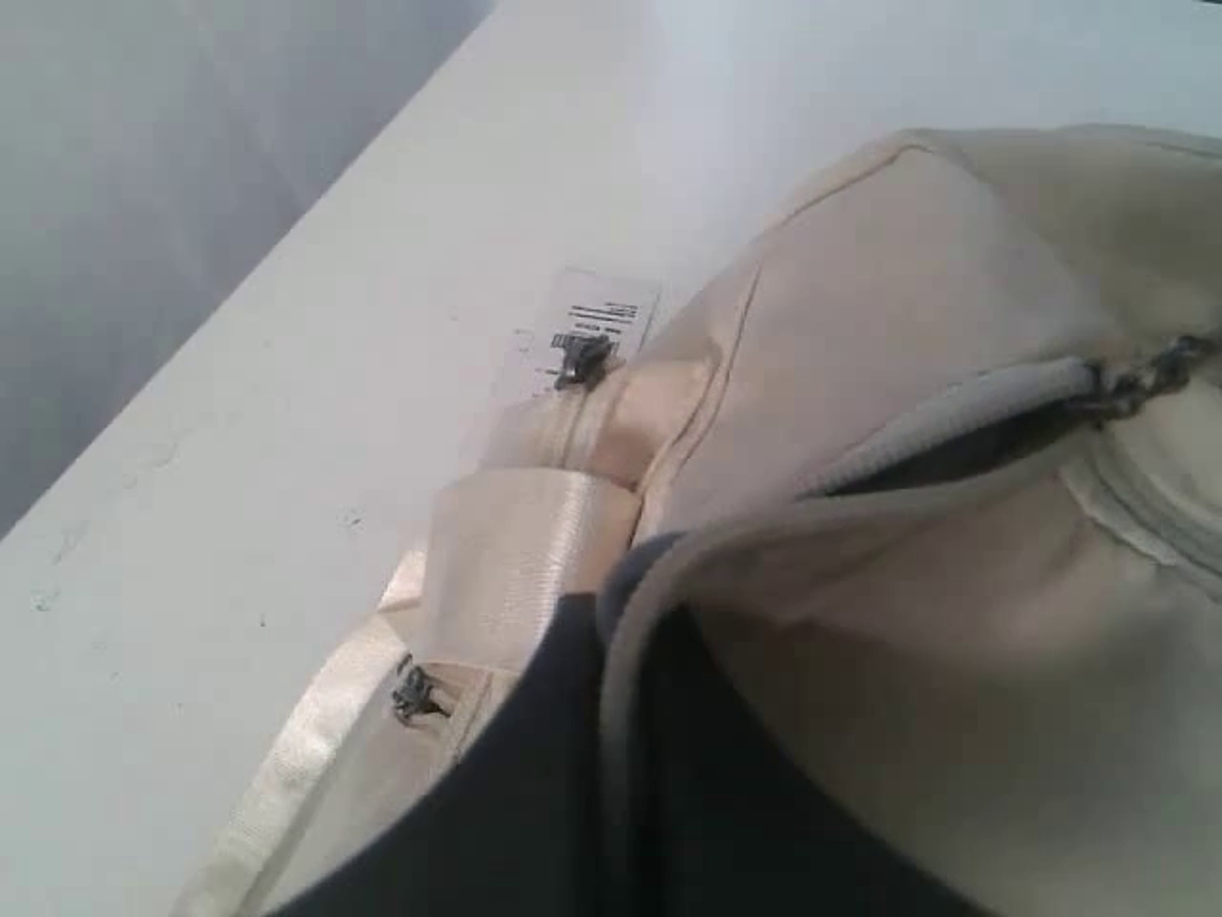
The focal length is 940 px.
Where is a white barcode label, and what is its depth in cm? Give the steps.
Position in the image: (592, 304)
Edge pixels: (514, 348), (659, 289)
Size in the image = √((659 − 514)² + (348 − 289)²) = 157 px
Actual size ≈ 7.6 cm
Depth = focal length × actual size / size in the image = 940 × 7.6 / 157 = 45.5 cm
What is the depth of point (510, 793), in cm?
7.4
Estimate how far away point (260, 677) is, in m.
0.368
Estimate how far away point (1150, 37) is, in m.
0.498
